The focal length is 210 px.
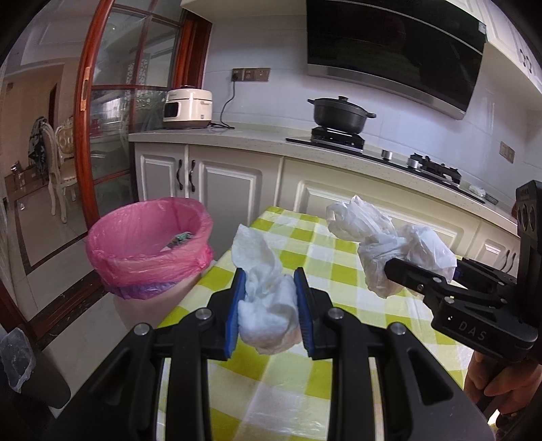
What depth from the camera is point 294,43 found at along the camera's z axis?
871 millimetres

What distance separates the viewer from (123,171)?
0.968m

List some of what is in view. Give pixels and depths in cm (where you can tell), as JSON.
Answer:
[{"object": "wood-framed glass door", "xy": [101, 118]}, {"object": "black pot", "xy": [342, 112], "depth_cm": 66.7}, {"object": "pink liner", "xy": [148, 237], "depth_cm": 45.1}, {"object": "black trash bin", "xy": [30, 366]}, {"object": "rice cooker", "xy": [188, 108], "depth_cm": 88.2}, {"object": "crumpled white paper towel", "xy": [264, 299], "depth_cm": 10.0}]

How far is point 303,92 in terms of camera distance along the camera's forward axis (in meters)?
0.994

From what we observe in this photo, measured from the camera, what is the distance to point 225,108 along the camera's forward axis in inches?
46.34

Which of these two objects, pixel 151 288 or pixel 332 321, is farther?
pixel 151 288

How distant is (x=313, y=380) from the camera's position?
203 millimetres

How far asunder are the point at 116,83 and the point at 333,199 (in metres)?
1.191

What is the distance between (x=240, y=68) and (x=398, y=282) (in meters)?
1.381

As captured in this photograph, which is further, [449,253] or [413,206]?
[413,206]

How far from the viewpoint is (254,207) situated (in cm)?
73.3

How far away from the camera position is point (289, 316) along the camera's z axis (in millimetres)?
94

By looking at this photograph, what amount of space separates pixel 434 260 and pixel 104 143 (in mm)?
1266

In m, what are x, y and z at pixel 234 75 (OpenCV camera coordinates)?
(-0.226, -0.929, 1.063)

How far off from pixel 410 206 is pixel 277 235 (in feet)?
1.384

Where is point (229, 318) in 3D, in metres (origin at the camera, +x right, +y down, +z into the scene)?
(-0.017, 0.040, 0.080)

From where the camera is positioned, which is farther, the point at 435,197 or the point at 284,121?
the point at 284,121

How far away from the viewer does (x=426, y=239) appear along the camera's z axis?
0.129 metres
